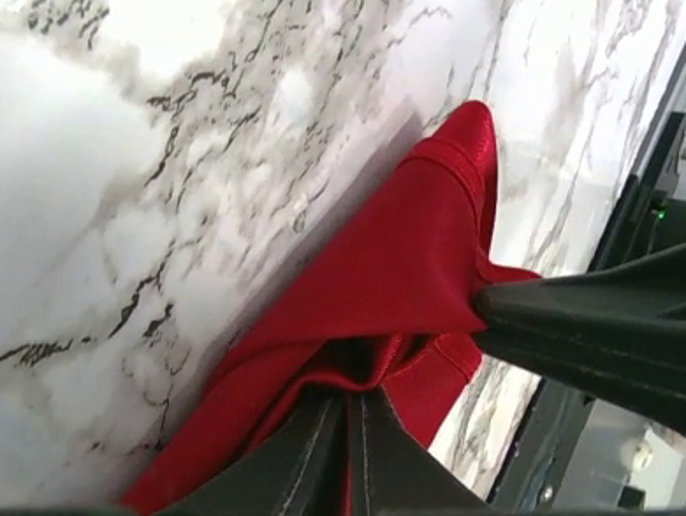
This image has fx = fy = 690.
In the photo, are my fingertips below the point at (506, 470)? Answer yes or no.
No
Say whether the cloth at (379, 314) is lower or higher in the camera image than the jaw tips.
Higher
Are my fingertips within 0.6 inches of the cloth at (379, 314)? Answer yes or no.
No
